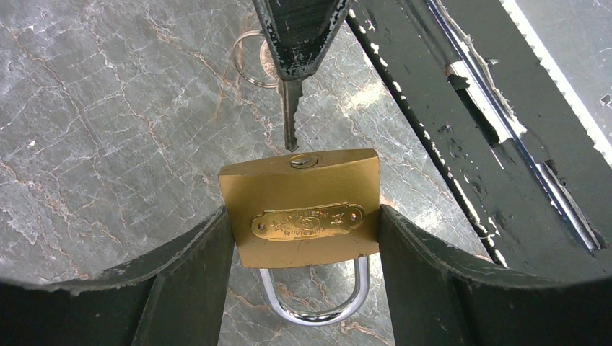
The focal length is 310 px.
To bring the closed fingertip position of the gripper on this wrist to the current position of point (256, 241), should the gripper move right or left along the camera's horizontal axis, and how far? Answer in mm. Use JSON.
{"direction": "left", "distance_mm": 22}

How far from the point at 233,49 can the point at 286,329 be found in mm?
189

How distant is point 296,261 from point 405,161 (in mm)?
116

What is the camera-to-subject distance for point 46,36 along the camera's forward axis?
0.669 feet

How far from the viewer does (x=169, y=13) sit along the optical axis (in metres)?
0.216

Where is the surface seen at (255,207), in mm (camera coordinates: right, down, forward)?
(-23, 14, 131)

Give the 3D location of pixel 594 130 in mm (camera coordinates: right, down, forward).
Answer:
(216, -33, 236)

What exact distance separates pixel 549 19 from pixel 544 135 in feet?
0.321

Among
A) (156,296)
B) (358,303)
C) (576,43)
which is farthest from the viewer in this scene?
(576,43)

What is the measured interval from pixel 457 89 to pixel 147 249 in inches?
9.45

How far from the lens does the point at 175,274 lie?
0.079 metres

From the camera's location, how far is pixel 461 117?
22.9 cm

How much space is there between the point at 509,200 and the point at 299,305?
16.5 centimetres

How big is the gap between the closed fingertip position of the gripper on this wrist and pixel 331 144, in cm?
7.7

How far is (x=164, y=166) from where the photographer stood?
200 mm

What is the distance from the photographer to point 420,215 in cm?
21.4

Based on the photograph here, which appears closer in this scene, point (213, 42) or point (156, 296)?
point (156, 296)

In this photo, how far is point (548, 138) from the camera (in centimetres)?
23.0

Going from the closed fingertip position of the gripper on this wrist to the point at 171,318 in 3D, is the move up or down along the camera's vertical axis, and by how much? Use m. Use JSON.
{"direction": "down", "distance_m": 0.017}

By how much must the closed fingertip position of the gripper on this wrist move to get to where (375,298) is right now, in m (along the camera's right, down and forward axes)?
(0.044, 0.062, 0.053)

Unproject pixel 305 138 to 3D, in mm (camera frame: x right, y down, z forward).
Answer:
(-4, -24, 213)

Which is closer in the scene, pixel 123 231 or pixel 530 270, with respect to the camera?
pixel 123 231

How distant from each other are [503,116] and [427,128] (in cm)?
6.0

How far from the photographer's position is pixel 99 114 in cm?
20.0

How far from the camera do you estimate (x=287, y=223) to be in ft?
0.437

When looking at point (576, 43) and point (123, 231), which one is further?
point (576, 43)

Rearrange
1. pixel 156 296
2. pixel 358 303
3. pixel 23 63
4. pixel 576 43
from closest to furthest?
pixel 156 296 → pixel 358 303 → pixel 23 63 → pixel 576 43
